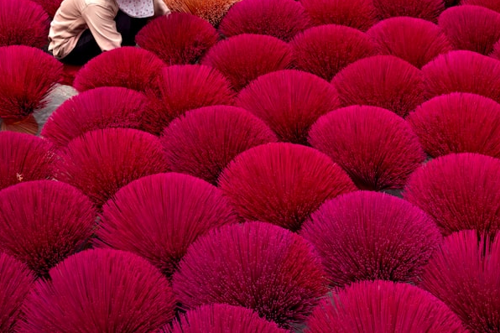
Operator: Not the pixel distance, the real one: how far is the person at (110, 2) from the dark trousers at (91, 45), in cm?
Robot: 25.6 centimetres
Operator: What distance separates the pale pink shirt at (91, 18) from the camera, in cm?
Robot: 431.7 centimetres
